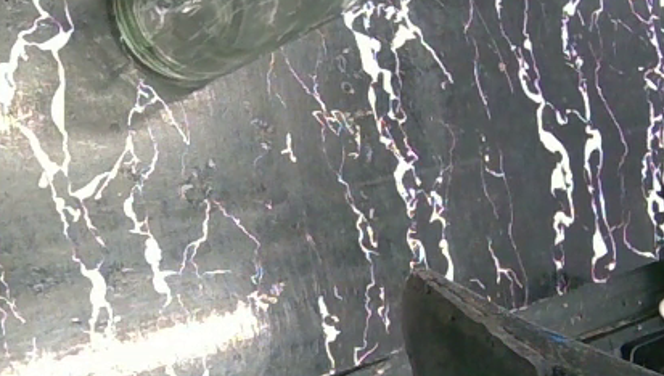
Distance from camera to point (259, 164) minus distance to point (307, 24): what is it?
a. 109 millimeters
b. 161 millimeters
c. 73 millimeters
a
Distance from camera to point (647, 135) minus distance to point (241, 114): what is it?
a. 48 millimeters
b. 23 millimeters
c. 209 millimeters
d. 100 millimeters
c
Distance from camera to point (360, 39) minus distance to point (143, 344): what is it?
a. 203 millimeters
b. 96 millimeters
b
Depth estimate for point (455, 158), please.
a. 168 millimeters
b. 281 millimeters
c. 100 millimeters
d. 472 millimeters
d
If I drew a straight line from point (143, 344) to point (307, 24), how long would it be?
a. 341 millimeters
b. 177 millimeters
b
